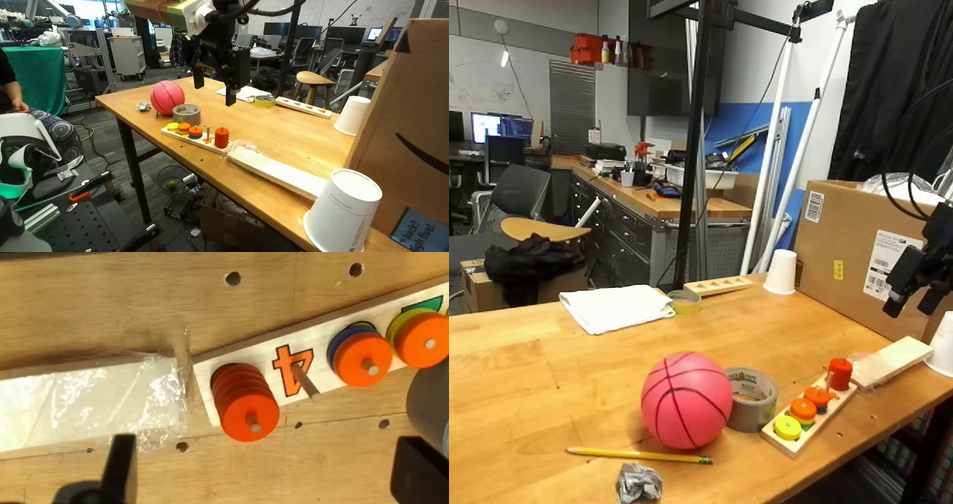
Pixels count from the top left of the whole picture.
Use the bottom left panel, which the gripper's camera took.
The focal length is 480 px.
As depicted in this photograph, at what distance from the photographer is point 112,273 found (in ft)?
0.95

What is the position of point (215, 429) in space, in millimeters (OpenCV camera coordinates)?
(-7, 38, 361)

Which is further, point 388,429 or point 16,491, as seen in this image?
point 388,429

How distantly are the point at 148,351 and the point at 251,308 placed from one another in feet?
0.24

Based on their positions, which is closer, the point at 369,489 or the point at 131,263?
the point at 131,263

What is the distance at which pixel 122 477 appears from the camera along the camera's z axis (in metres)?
0.12

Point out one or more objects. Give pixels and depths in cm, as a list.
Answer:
- wooden peg board [320,351]: 33.0 cm
- tape roll [433,399]: 35.6 cm

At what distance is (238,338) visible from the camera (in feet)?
1.08

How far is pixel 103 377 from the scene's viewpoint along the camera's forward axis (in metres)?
0.29

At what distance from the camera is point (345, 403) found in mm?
373

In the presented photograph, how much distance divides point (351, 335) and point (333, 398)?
66mm

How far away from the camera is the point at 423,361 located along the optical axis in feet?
1.07

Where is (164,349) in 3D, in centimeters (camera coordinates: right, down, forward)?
(-4.1, -1.9, 32.0)

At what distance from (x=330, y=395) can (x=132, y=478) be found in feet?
0.84

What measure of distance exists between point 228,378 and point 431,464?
7.03 inches

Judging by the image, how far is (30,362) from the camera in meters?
0.31

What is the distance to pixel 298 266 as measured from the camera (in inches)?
12.35

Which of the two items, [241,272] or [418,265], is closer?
[241,272]
